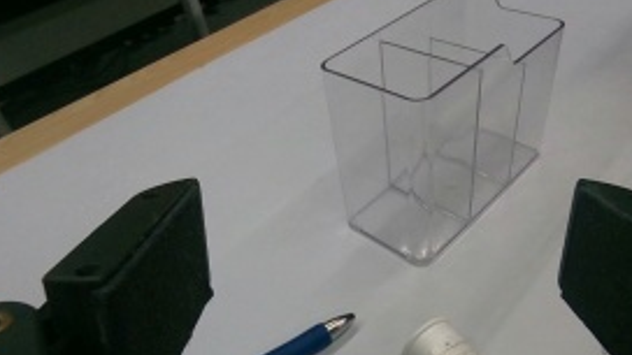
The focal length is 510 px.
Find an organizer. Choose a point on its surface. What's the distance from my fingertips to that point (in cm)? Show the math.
Where the fingertips would meet: at (373, 210), depth ≈ 10.8 cm
Organizer: at (435, 124), depth ≈ 21.3 cm
Ahead = object depth − fingertip depth = 21.3 − 10.8 = 10.5 cm
Right of the fingertips ≈ 3.1 cm
Down from the fingertips ≈ -4.1 cm
Straight-line distance = √(ahead² + right² + down²) = √(10.5² + 3.1² + (-4.1)²) = 11.7 cm
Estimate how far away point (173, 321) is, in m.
0.089
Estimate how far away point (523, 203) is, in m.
0.301
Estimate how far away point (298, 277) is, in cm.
28.1
